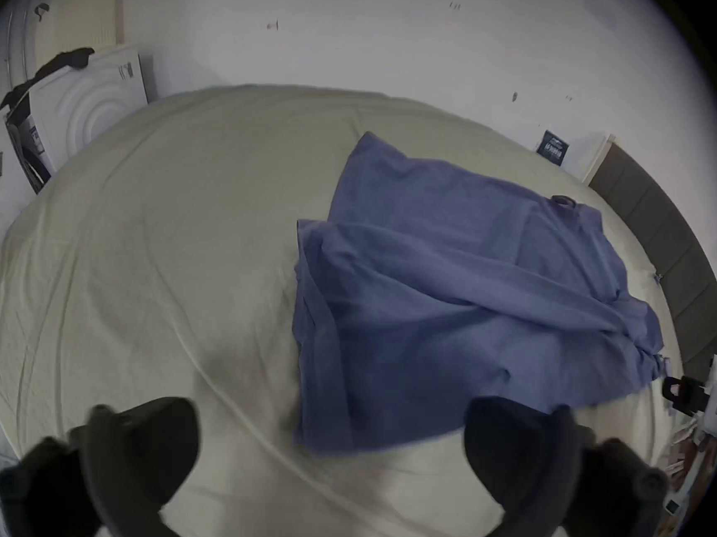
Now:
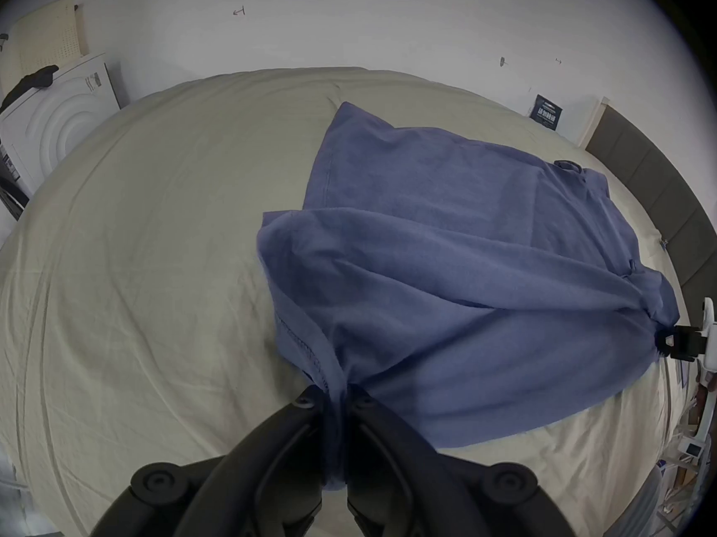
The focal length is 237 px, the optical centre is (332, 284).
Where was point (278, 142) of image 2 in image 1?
[307, 160]
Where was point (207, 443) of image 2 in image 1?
[232, 401]
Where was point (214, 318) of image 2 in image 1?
[249, 299]
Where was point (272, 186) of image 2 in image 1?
[302, 198]
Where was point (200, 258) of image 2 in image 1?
[238, 249]
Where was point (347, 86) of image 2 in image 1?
[368, 112]
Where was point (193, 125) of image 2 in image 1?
[226, 132]
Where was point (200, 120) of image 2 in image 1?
[233, 129]
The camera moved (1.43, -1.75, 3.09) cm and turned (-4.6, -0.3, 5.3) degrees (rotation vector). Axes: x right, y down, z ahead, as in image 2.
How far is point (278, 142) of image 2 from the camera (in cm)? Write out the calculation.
Same point in image 1: (307, 160)
Lens distortion: too large to triangulate
Estimated depth: about 23.2 cm
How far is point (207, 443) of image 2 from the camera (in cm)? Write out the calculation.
Same point in image 1: (232, 401)
Lens distortion: too large to triangulate
Estimated depth: about 9.6 cm
